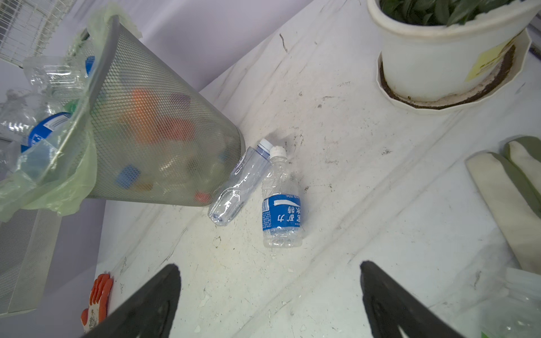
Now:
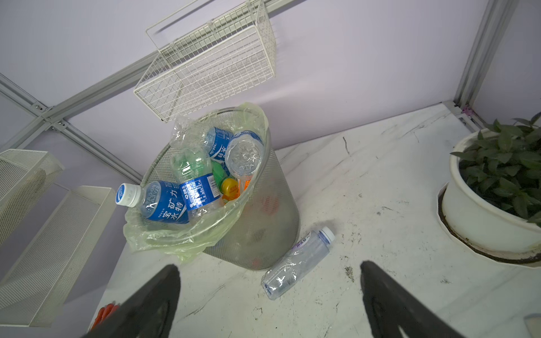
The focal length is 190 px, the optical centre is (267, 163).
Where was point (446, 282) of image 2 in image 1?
[387, 152]
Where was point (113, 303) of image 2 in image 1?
[105, 273]
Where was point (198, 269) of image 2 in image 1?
[163, 222]
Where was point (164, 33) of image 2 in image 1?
out of view
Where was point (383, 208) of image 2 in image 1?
[324, 98]
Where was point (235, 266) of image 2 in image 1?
[193, 208]
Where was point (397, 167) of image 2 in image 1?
[337, 46]
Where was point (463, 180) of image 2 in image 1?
[382, 11]
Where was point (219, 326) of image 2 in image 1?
[187, 263]
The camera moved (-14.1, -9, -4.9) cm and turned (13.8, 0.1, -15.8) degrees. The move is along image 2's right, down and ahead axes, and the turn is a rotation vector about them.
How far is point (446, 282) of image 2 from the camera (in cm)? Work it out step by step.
Same point in image 1: (387, 152)
Lens distortion: small, but non-square pixels can throw off triangulation
Depth ≈ 33.3 cm
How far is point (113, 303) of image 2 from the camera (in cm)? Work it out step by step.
Same point in image 1: (105, 273)
Lens distortion: small, but non-square pixels can throw off triangulation
Depth ≈ 57.4 cm
